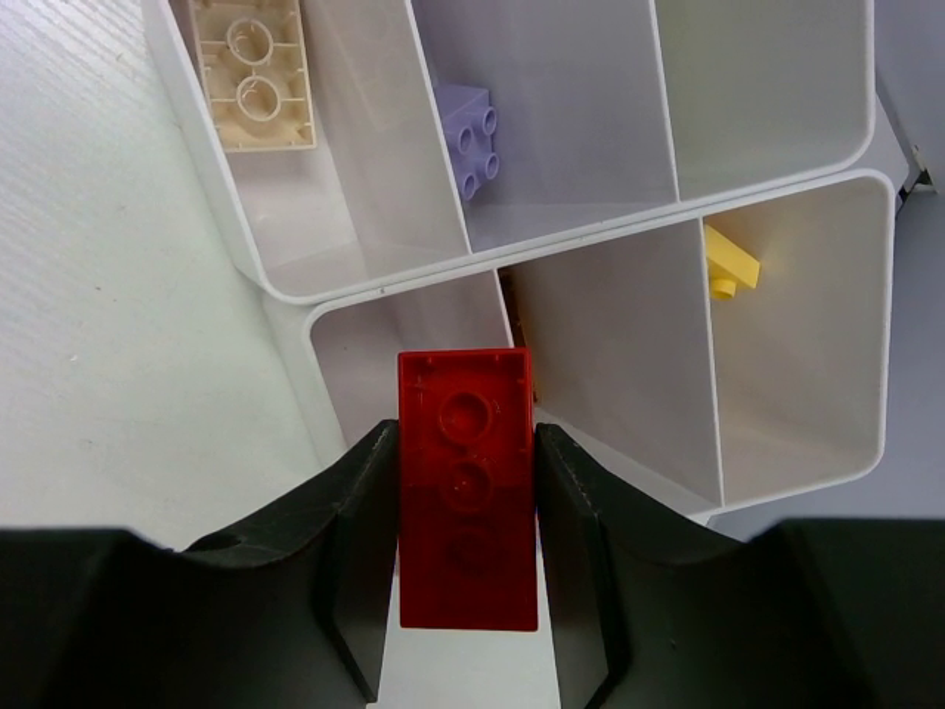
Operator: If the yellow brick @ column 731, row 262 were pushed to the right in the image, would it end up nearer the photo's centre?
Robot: No
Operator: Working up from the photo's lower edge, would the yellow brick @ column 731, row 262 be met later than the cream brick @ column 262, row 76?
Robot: No
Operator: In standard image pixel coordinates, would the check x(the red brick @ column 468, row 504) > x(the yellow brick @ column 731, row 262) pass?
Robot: No
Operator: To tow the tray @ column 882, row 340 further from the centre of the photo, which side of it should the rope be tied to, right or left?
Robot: Right
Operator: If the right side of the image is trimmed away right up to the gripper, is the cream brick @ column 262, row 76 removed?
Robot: No
